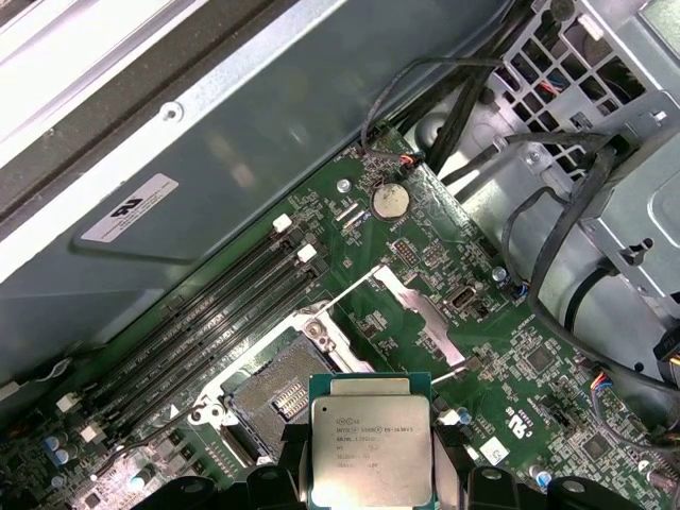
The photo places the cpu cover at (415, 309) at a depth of 236 millimeters.
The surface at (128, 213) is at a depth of 128 millimeters.
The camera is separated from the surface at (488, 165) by 255 millimeters.
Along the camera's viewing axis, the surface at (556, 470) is 234 millimeters out.
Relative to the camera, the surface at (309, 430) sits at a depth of 147 millimeters.
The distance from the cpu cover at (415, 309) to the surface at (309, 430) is 108 millimeters.
